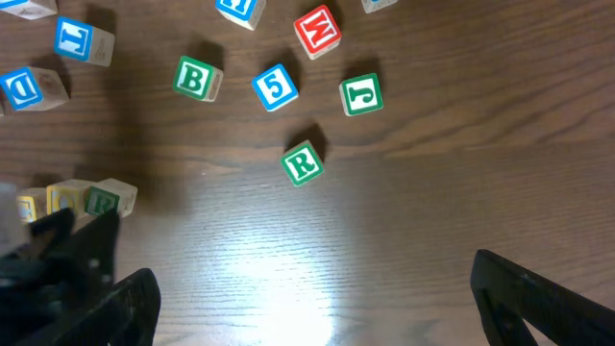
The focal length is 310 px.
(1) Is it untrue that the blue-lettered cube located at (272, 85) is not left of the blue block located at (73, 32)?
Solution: no
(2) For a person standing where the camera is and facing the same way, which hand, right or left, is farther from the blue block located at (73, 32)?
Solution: right
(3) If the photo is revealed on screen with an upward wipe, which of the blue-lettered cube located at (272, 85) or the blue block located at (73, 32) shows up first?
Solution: the blue-lettered cube
